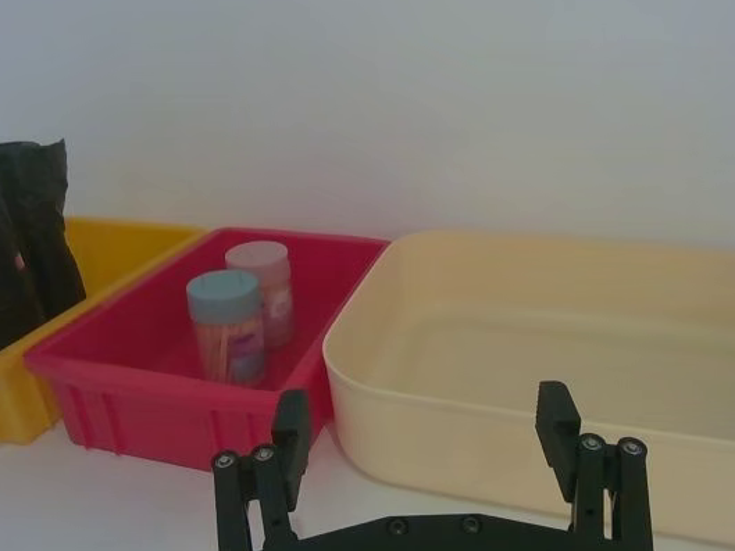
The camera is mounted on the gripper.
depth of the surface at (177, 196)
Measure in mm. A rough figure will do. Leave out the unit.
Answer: 597
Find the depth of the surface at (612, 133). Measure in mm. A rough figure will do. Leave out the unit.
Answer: 450
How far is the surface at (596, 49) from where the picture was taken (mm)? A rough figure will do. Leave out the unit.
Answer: 428
